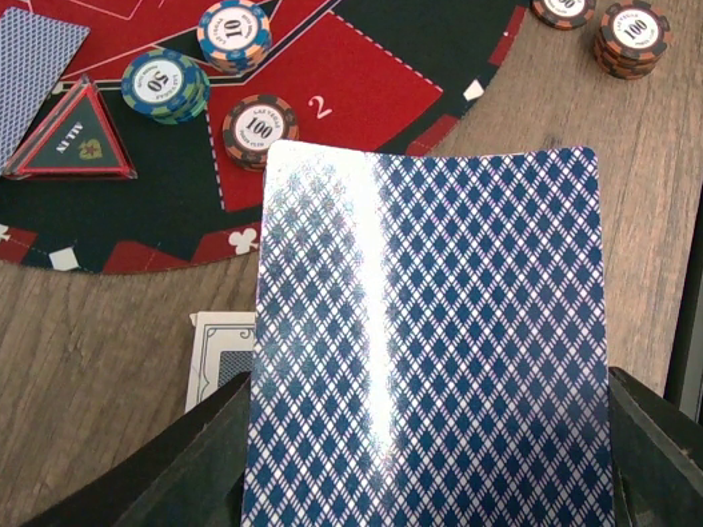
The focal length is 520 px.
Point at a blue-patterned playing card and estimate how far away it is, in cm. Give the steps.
Location: (430, 376)
Edge pixels: (256, 333), (604, 333)
Apparent size = 604 - 256 = 348 px
Actual size: about 5.6 cm
Depth = focal length * actual size / apparent size = 520 * 5.6 / 348 = 8.4 cm
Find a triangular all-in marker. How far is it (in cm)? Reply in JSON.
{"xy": [78, 143], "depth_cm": 28.4}
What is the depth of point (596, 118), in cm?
30.1
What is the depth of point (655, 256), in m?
0.280
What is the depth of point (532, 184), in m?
0.090
